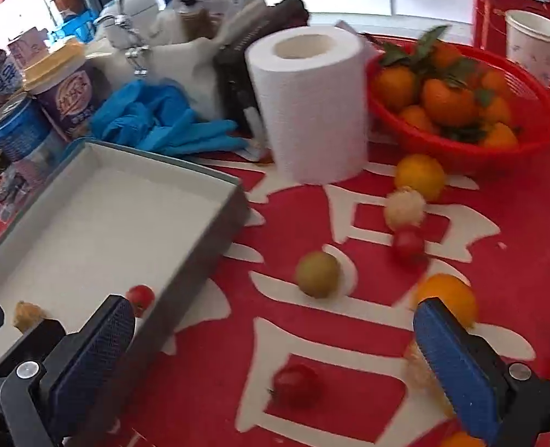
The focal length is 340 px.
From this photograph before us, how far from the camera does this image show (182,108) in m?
0.296

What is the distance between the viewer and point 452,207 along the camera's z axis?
0.218 metres

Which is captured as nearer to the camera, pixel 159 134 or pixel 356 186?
pixel 356 186

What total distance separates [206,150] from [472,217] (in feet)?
0.722

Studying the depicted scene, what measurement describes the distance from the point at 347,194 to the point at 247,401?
15.9 cm

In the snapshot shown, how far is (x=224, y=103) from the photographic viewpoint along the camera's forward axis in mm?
286

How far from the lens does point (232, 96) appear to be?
275 millimetres

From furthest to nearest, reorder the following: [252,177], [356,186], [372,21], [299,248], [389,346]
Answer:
[372,21] > [252,177] > [356,186] > [299,248] > [389,346]

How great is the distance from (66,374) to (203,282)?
0.152 metres

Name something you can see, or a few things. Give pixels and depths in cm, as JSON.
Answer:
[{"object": "paper roll", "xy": [313, 101], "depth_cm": 19.9}, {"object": "paper cup", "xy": [534, 47], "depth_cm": 22.4}, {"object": "green fruit", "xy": [319, 274], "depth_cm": 18.8}, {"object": "cherry tomato", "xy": [295, 383], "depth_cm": 15.4}]

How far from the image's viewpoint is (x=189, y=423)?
0.166 m

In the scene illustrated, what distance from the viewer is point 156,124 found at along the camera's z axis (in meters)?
0.296

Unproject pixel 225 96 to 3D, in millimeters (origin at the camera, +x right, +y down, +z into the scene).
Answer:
(-44, -112, 280)

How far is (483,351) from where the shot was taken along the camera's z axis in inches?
2.91

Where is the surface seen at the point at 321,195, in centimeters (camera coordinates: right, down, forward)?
(3.5, -2.1, 25.0)

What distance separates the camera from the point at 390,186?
242 mm

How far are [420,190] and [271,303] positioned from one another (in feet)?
0.395

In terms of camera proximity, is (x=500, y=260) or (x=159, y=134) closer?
(x=500, y=260)
